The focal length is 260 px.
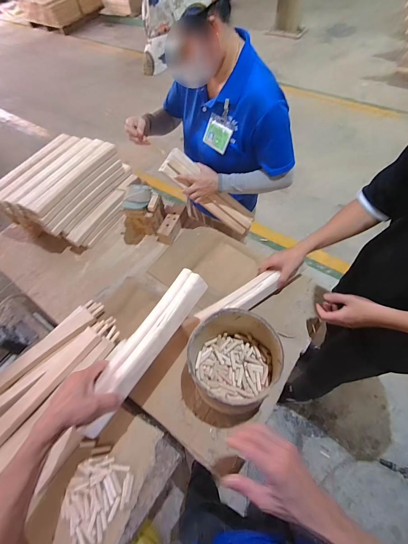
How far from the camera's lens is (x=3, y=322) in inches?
32.81

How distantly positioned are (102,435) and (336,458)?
44.19 inches

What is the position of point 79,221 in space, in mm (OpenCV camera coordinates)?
(-442, -179, 937)

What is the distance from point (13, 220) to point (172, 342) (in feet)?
2.482

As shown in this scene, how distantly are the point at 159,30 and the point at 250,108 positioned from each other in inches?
10.55

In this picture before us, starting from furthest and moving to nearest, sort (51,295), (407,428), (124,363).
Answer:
(407,428)
(51,295)
(124,363)

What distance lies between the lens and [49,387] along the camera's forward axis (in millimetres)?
672

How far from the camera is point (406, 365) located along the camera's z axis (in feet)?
2.419

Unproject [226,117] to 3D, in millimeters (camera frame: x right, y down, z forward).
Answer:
(63, -439, 749)

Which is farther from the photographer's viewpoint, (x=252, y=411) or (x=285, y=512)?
(x=252, y=411)

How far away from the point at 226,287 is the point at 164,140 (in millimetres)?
1578

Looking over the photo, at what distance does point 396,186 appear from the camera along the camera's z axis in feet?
1.900

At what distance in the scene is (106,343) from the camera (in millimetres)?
726

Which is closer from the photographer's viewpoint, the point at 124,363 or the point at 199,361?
the point at 124,363

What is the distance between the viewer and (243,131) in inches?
29.04

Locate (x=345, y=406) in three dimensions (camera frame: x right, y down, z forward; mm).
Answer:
(701, 667, 1307)

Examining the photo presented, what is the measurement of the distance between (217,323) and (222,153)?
1.626 ft

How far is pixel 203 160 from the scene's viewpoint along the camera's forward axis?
2.834ft

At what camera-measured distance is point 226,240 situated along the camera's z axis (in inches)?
37.64

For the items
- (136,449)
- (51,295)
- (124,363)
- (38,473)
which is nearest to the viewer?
(38,473)

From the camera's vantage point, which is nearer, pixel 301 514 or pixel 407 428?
pixel 301 514

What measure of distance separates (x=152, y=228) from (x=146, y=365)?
55.7 centimetres

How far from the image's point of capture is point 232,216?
3.025ft
